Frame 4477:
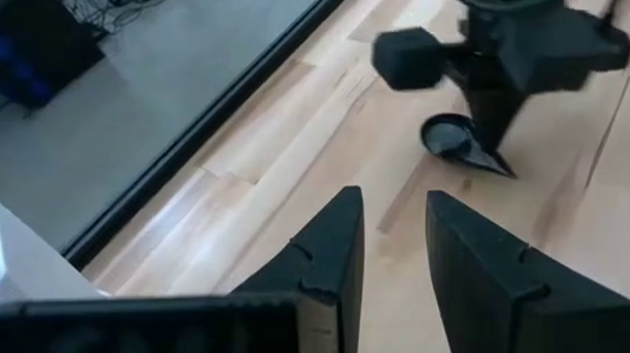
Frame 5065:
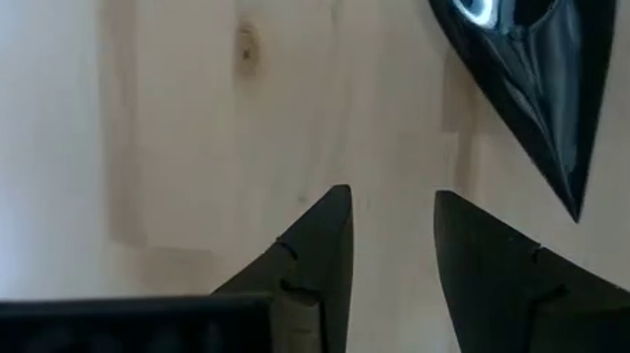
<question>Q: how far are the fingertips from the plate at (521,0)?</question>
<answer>About 2.5 in</answer>
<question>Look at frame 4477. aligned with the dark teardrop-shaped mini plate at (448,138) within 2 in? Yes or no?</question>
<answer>No</answer>
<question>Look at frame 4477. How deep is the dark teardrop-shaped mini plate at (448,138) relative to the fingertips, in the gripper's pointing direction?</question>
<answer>About 10.6 in</answer>
